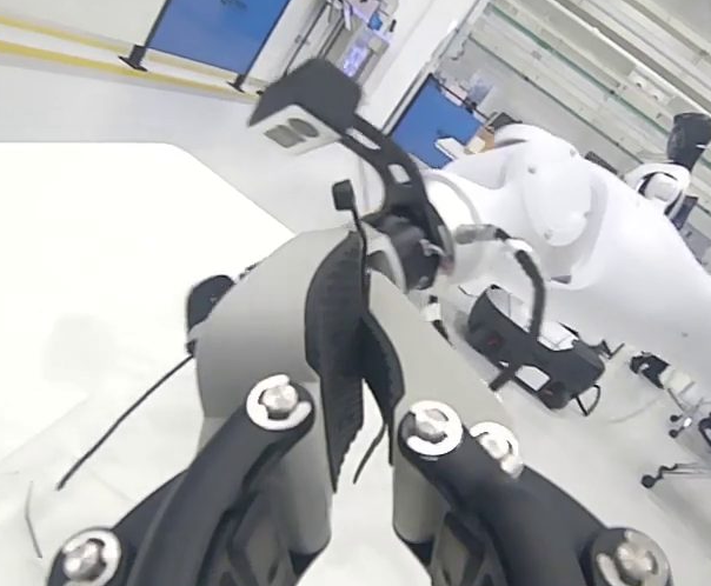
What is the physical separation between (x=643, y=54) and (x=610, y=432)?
11.383 feet

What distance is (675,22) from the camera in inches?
176.84

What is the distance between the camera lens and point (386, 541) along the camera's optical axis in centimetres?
41.6

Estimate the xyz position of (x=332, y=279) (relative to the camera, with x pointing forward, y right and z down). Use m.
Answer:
(0.114, -0.004, -0.003)

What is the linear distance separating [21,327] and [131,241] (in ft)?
0.588

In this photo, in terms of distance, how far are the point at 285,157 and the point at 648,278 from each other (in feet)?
10.588

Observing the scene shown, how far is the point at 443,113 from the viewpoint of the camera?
4538 millimetres

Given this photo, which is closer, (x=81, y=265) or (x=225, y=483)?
(x=225, y=483)

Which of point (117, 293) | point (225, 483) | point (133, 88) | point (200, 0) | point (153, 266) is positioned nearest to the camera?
point (225, 483)

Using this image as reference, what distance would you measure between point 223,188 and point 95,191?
23.3 centimetres

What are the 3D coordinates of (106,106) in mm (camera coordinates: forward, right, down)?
(2406, -1090, -817)

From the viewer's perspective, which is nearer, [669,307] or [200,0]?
[669,307]

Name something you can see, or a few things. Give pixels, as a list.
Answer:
- black zip tie (344, 200)

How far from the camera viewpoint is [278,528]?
88 millimetres

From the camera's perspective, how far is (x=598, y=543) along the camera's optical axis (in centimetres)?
7.6

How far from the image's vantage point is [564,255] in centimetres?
37.2

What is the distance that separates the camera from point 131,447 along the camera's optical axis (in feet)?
1.130

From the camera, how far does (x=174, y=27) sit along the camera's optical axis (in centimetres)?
317.0
